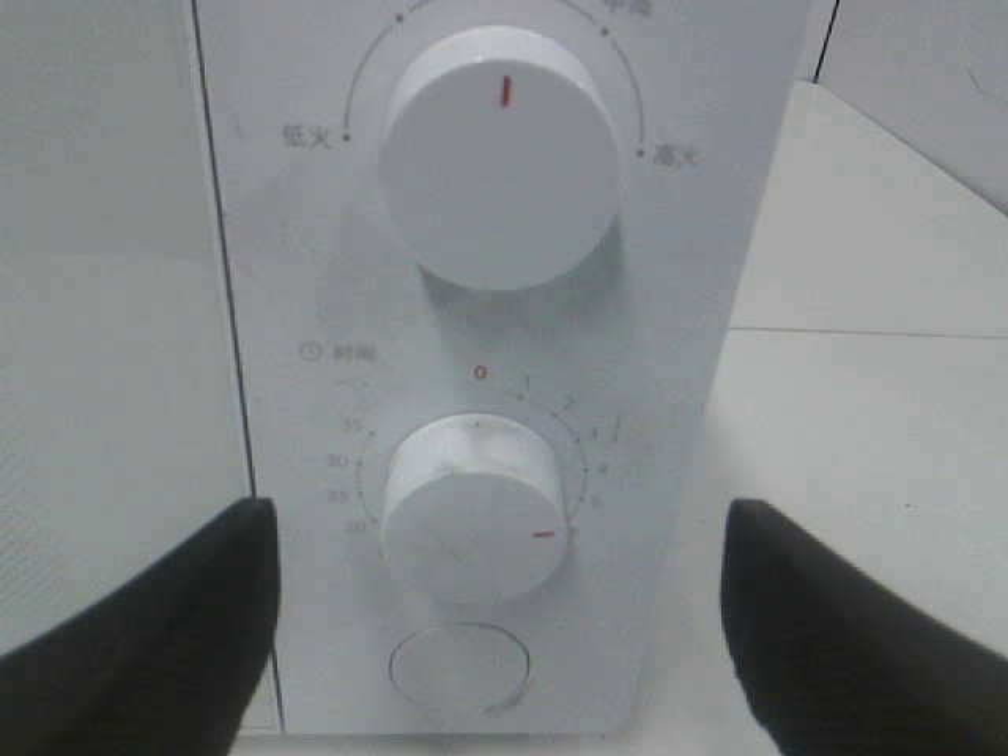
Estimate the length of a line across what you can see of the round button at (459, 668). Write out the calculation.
Actual span ≈ 3.5 cm
Endpoints: (391, 661), (528, 676)
Apparent span = √((528 - 391)² + (676 - 661)²) = 138 px
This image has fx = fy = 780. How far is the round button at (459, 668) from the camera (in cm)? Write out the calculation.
Depth = focal length × actual span / apparent span = 780 × 3.5 / 138 = 19.8 cm
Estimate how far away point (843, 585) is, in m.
0.092
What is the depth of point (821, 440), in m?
0.375
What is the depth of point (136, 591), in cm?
8.7
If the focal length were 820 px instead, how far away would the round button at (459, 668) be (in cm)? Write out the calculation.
Depth = focal length × actual span / apparent span = 820 × 3.5 / 138 = 20.8 cm
